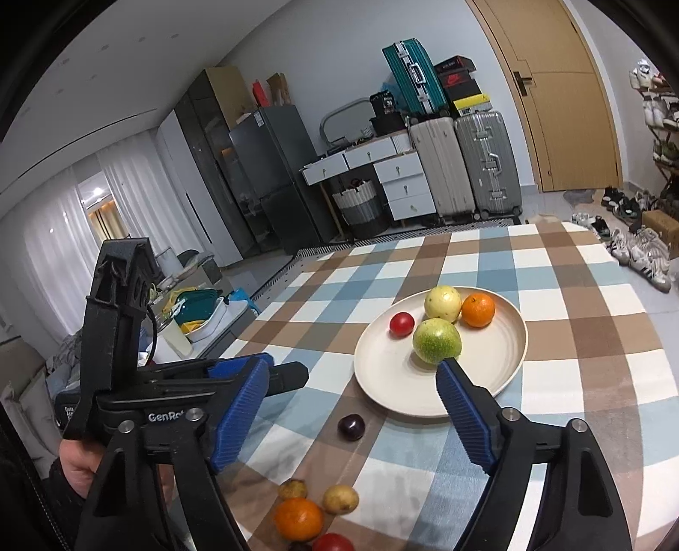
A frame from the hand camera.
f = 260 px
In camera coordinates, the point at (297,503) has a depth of 15.3 cm.
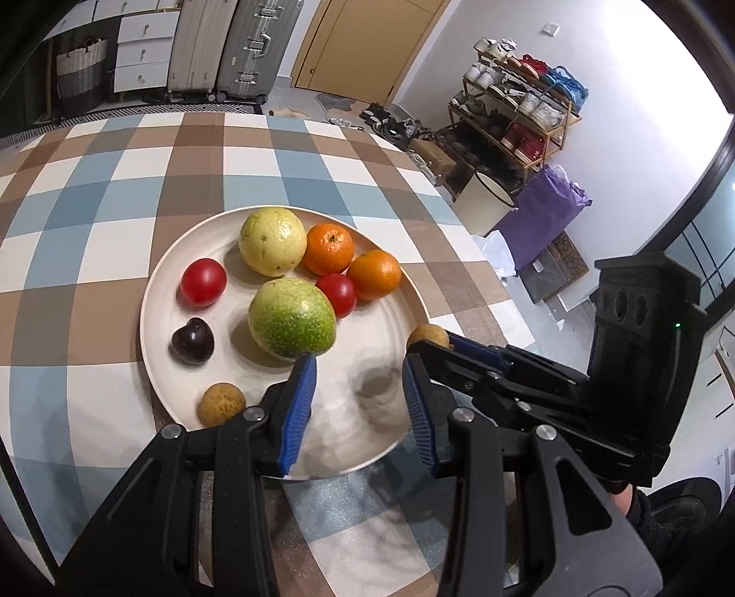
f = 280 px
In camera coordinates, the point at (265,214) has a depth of 21.4 cm.
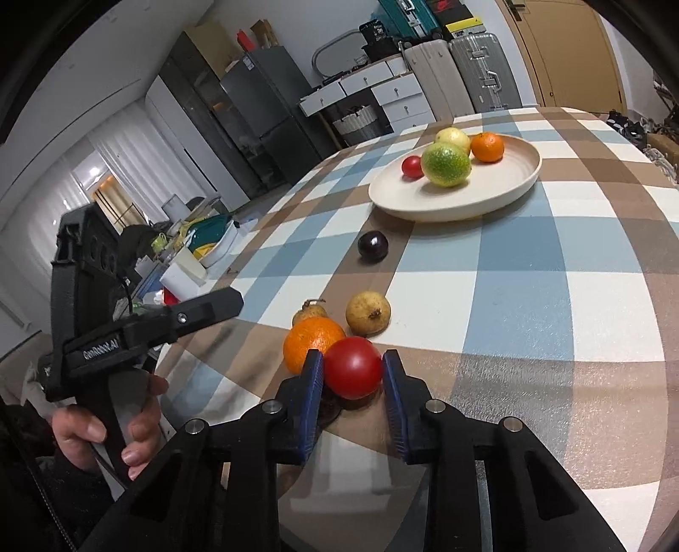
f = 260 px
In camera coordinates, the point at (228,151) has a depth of 260.1 cm.
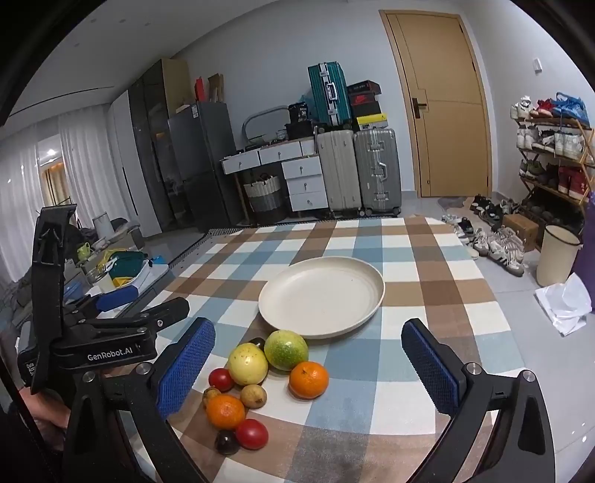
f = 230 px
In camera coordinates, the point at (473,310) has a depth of 27.8 cm.
